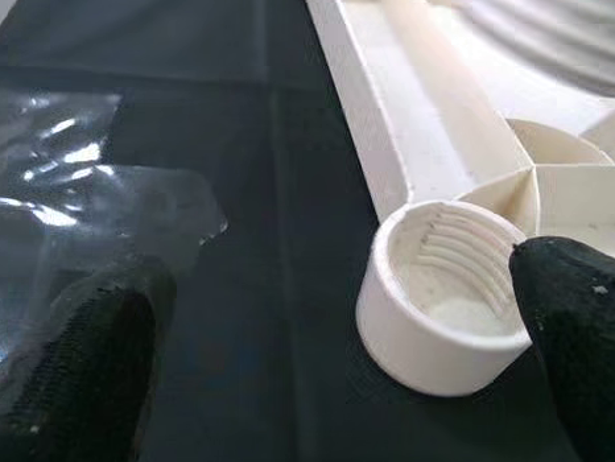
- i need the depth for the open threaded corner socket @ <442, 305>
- 22.8 cm.
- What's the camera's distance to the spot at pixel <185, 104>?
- 32.8 cm.
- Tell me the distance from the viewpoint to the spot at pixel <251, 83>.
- 34.9 cm.
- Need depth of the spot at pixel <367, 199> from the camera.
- 28.2 cm.
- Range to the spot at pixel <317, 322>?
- 22.9 cm.
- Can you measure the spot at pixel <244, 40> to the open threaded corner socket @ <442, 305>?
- 25.3 cm.
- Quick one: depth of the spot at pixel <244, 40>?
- 38.6 cm.
